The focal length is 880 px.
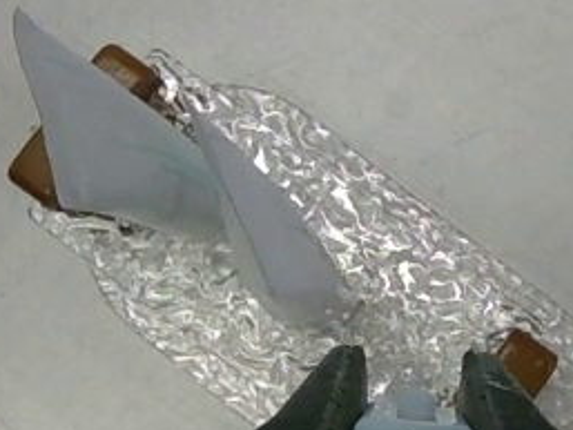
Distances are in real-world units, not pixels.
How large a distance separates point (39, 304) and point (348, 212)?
0.137 meters

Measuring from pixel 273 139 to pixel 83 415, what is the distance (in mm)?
141

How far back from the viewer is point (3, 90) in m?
0.410

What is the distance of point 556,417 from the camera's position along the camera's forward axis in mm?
350

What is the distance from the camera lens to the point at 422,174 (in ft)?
1.234

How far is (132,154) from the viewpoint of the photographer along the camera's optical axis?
0.239m

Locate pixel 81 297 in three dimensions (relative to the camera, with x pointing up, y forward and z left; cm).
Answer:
(-3.6, 38.9, 8.5)

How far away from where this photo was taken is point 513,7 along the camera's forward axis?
382 mm

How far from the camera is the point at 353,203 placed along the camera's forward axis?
376mm

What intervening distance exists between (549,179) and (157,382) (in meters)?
0.187

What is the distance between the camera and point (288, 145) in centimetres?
38.5

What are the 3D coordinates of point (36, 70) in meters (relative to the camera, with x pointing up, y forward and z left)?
(0.033, 0.215, 0.056)

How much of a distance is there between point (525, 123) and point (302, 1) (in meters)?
0.112

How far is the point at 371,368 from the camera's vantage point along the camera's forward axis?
0.364 metres

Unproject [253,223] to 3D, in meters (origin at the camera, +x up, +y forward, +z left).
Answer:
(-0.002, 0.205, 0.007)

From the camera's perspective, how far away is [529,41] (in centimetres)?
37.8
